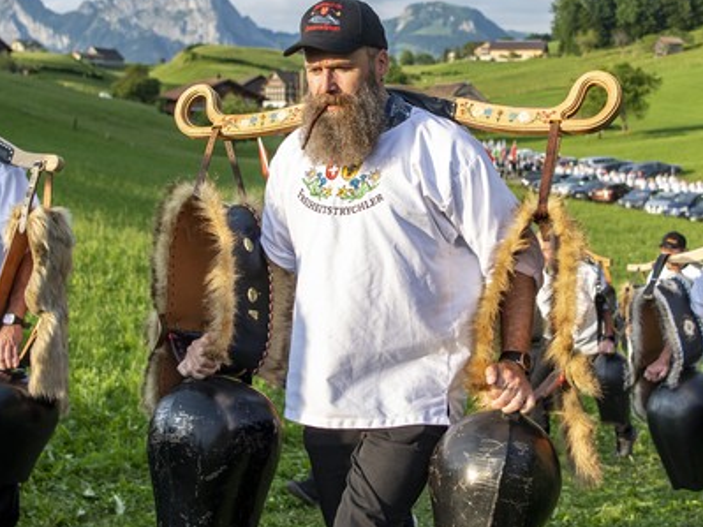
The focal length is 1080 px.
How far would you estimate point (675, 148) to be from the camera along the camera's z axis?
70826 mm

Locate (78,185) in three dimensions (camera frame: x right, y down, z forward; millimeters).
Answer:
(-7480, -2186, 30863)

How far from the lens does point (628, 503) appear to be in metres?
8.33

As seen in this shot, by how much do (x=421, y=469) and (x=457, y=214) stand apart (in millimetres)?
875

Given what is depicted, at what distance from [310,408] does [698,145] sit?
7175cm

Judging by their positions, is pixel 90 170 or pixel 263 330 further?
pixel 90 170

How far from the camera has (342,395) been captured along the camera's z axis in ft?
12.4

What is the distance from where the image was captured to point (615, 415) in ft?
32.5

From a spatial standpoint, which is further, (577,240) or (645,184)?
(645,184)

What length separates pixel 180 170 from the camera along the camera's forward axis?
162ft

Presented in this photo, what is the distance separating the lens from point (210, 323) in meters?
4.06

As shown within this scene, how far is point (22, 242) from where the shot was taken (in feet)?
17.9

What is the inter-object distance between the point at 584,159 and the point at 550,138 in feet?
209

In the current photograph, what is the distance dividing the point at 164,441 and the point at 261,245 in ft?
2.53

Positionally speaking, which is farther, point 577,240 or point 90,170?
point 90,170

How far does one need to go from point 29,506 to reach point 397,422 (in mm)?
4391

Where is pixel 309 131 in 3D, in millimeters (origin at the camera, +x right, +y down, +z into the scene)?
(-149, -476, 3902)

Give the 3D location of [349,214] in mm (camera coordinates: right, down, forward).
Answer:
(-3, -174, 3801)

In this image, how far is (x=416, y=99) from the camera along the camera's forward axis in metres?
4.16

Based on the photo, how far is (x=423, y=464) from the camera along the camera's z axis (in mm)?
3734

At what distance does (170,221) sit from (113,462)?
466 centimetres

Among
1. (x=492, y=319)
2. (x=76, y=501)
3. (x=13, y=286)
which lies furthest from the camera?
(x=76, y=501)

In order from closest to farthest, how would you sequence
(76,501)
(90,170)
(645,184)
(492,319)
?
1. (492,319)
2. (76,501)
3. (90,170)
4. (645,184)
